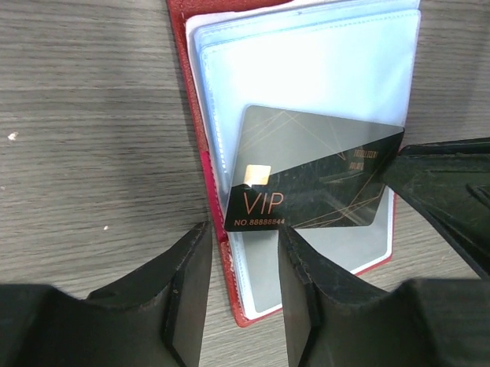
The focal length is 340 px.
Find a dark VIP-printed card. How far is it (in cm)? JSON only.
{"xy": [312, 157], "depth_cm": 14.6}
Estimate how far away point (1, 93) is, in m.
0.103
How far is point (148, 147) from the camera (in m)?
0.127
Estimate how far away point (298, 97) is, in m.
0.132
